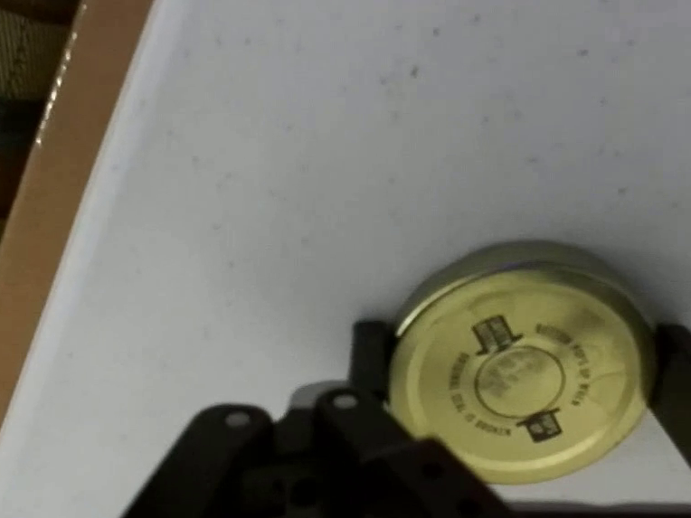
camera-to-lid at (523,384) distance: 154 millimetres
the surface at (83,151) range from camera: 189 millimetres
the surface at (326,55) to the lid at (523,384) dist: 87 millimetres
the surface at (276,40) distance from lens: 140 millimetres
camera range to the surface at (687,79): 136 millimetres
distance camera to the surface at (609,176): 146 millimetres
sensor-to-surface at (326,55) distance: 141 millimetres
